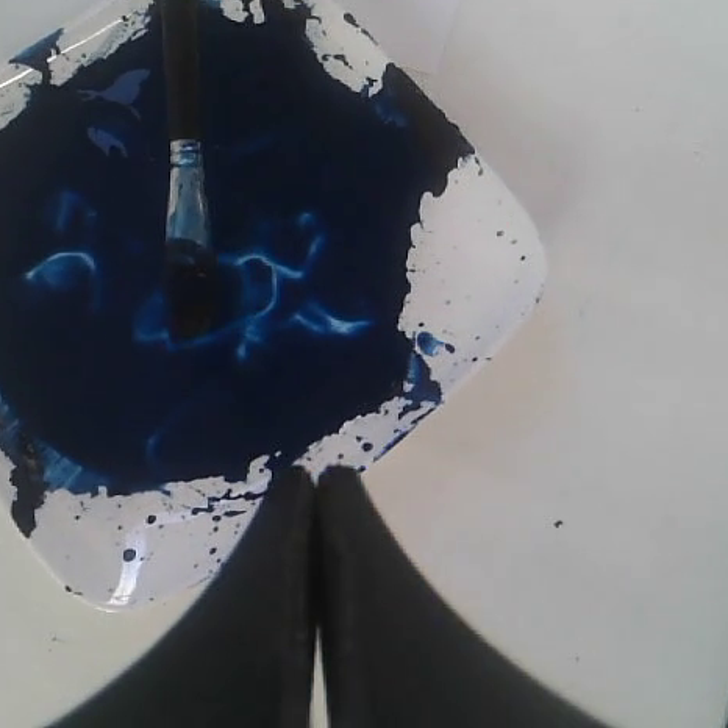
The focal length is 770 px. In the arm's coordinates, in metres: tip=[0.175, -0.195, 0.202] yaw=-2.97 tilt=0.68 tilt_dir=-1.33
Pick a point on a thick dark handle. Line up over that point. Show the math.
Thick dark handle: pixel (178, 0)
Spot straight below the gripper: (337, 554)
Error right in the image ≈ -0.071 m
Error up in the image ≈ 0.248 m
Image right, in the arm's axes = (cos(yaw), sin(yaw)) = (cos(-2.97), sin(-2.97)) = (-0.985, -0.171)
Image up, in the arm's axes = (-sin(yaw), cos(yaw)) = (0.171, -0.985)
Move = error right × image right + error up × image up = -0.071 × (-0.985, -0.171) + 0.248 × (0.171, -0.985) = (0.112, -0.232) m
Target = tip + move = (0.175, -0.195) + (0.112, -0.232) = (0.287, -0.427) m
Length of the move = √(0.112² + (-0.232)²) = 0.258 m
Lined up to begin with (within 0.02 m)? 0.258 ≥ 0.02, so no
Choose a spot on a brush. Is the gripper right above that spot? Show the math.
Brush: pixel (189, 258)
Spot straight below the gripper: (337, 554)
Error right in the image ≈ -0.062 m
Error up in the image ≈ 0.122 m
Image right, in the arm's axes = (cos(yaw), sin(yaw)) = (cos(-2.97), sin(-2.97)) = (-0.985, -0.171)
Image up, in the arm's axes = (-sin(yaw), cos(yaw)) = (0.171, -0.985)
Move = error right × image right + error up × image up = -0.062 × (-0.985, -0.171) + 0.122 × (0.171, -0.985) = (0.082, -0.110) m
Target = tip + move = (0.175, -0.195) + (0.082, -0.110) = (0.257, -0.305) m
Length of the move = √(0.082² + (-0.110)²) = 0.137 m
Lined up (within 0.02 m)? 0.137 ≥ 0.02, so no
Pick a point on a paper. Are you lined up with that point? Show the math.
Paper: pixel (408, 13)
Spot straight below the gripper: (337, 554)
Error right in the image ≈ 0.038 m
Error up in the image ≈ 0.248 m
Image right, in the arm's axes = (cos(yaw), sin(yaw)) = (cos(-2.97), sin(-2.97)) = (-0.985, -0.171)
Image up, in the arm's axes = (-sin(yaw), cos(yaw)) = (0.171, -0.985)
Move = error right × image right + error up × image up = 0.038 × (-0.985, -0.171) + 0.248 × (0.171, -0.985) = (0.005, -0.251) m
Target = tip + move = (0.175, -0.195) + (0.005, -0.251) = (0.180, -0.446) m
Length of the move = √(0.005² + (-0.251)²) = 0.251 m
Lined up (within 0.02 m)? 0.251 ≥ 0.02, so no
